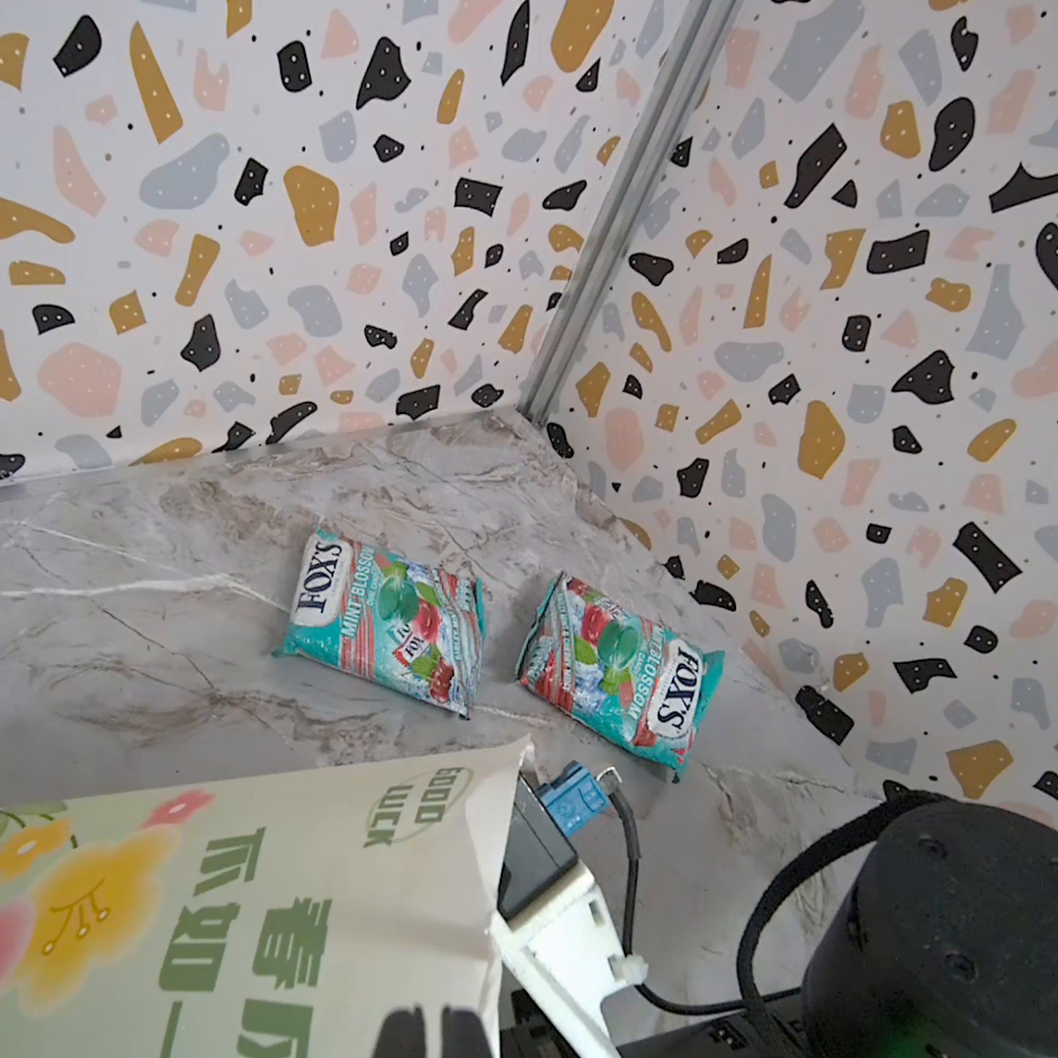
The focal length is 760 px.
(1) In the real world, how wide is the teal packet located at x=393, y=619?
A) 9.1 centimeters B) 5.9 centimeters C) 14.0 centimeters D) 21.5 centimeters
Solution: C) 14.0 centimeters
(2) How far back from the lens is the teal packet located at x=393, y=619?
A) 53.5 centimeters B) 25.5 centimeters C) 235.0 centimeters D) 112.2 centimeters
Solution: A) 53.5 centimeters
